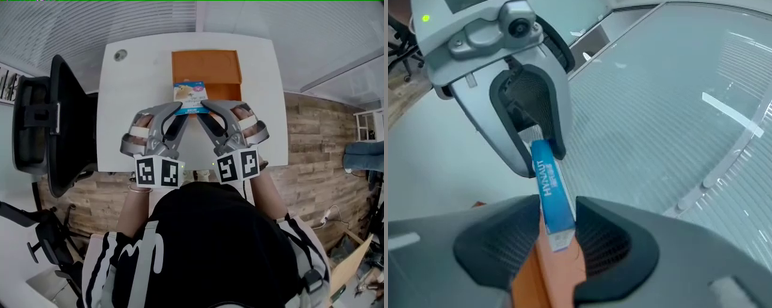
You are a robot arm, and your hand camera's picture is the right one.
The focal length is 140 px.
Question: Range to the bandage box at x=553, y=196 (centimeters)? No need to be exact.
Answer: 11 centimeters

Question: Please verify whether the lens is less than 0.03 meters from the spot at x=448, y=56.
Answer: no

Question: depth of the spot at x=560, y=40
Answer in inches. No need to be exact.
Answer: 15 inches

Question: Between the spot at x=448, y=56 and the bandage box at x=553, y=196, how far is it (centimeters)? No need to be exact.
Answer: 13 centimeters

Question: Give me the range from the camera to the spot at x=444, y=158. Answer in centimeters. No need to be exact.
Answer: 22 centimeters

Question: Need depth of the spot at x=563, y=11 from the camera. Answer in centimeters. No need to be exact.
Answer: 121 centimeters

